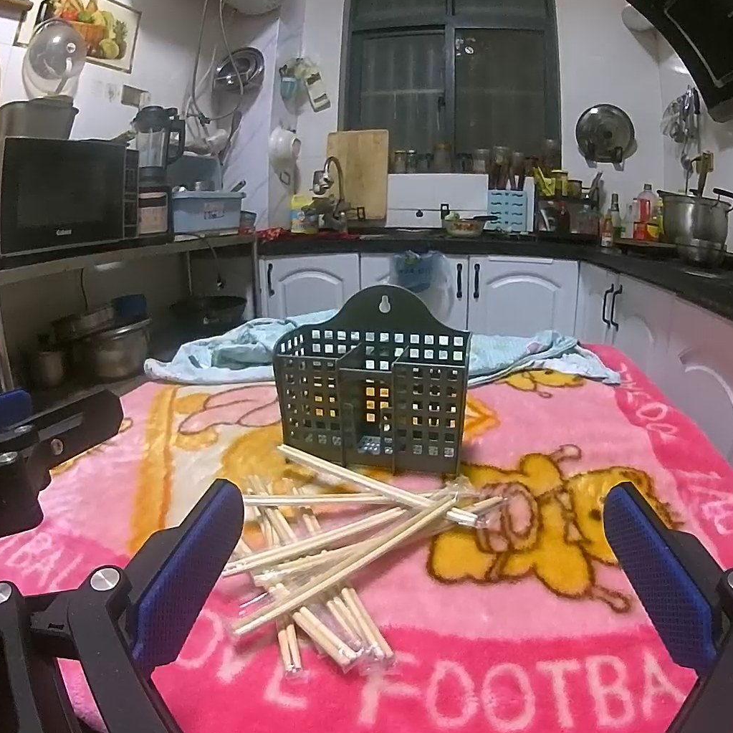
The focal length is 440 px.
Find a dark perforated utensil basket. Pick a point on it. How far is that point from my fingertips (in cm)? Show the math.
Where the fingertips would meet: at (427, 485), depth ≈ 12.9 cm
Dark perforated utensil basket: at (377, 357), depth ≈ 44.7 cm
Ahead = object depth − fingertip depth = 44.7 − 12.9 = 31.8 cm
Right of the fingertips ≈ -4.8 cm
Down from the fingertips ≈ -4.4 cm
Total distance = √(ahead² + right² + down²) = √(31.8² + (-4.8)² + (-4.4)²) = 32.5 cm
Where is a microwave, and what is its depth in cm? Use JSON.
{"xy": [91, 195], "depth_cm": 78.3}
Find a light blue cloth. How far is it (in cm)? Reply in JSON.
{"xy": [231, 357], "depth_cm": 67.5}
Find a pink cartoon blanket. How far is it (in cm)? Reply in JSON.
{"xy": [533, 681], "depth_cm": 18.7}
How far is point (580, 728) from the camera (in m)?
0.15
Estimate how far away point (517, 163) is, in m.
1.97
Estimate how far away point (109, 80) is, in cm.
101.7
